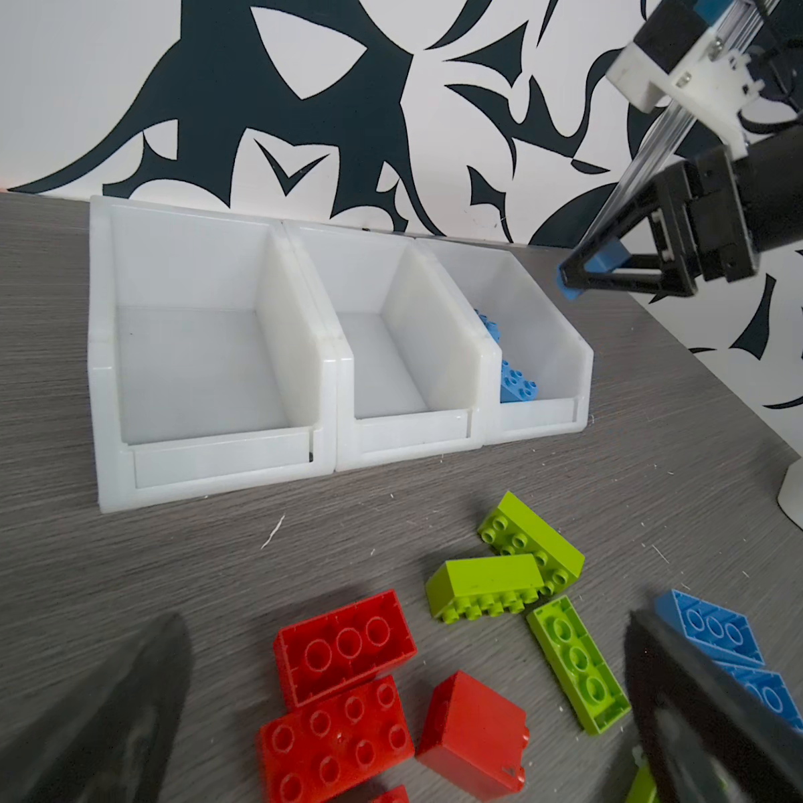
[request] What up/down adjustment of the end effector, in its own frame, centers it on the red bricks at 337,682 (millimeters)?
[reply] down by 123
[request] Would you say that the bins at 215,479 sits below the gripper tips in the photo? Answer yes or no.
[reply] No
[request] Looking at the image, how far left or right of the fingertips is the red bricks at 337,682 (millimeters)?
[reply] left by 28
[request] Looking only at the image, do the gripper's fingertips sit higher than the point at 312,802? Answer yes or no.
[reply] Yes
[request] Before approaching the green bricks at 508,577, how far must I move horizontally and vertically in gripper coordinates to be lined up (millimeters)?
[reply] right by 65 and down by 128
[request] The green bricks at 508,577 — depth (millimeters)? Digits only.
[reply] 266
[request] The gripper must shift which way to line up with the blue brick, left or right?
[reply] right
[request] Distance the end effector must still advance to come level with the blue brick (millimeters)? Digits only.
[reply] 231
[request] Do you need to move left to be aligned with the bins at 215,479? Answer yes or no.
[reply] Yes
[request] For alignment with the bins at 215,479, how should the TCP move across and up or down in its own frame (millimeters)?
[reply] left by 97 and down by 62
